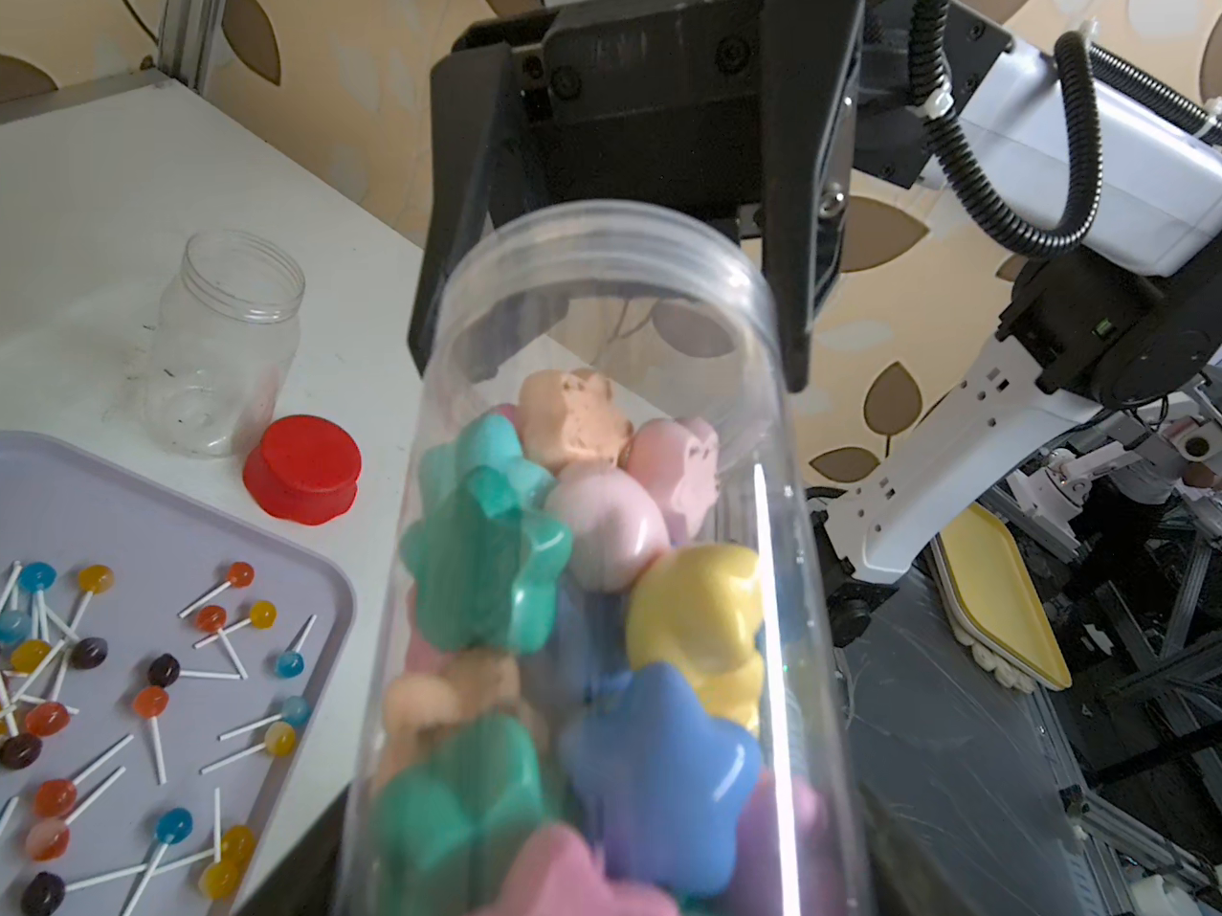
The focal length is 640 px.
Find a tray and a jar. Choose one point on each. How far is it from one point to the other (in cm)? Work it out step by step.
Tray: at (11, 495), depth ≈ 34.5 cm
Jar: at (227, 327), depth ≈ 36.0 cm
Offset across the image ≈ 13.9 cm
Depth offset = 36.0 − 34.5 = 1.5 cm
Straight-line distance = √(offset across the image² + depth offset²) = √(13.9² + 1.5²) = 14.0 cm
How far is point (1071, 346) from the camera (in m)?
0.387
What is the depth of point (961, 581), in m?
0.878
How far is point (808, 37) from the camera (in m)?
0.128
